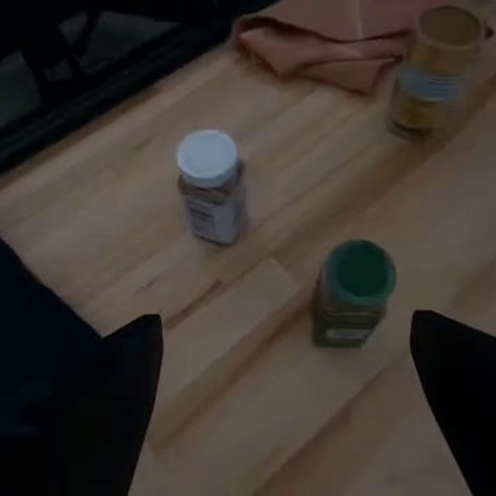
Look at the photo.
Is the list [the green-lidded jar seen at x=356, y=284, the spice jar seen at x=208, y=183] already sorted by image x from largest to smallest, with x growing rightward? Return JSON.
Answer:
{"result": "yes"}
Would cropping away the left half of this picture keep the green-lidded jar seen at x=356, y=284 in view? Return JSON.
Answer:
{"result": "yes"}
